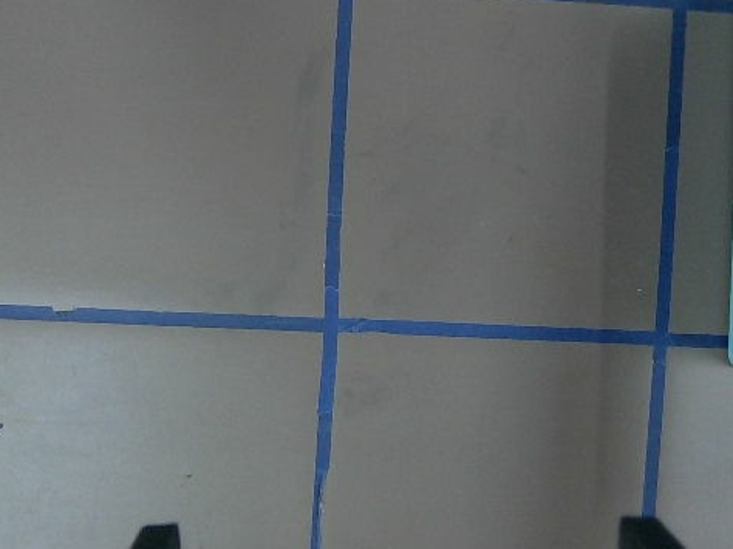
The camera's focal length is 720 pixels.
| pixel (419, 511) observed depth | 51cm. |
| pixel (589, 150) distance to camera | 51cm. |
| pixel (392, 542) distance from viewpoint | 51cm. |
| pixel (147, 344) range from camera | 49cm. |
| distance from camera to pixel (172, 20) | 48cm. |
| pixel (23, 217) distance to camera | 48cm. |
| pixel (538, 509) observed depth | 52cm. |
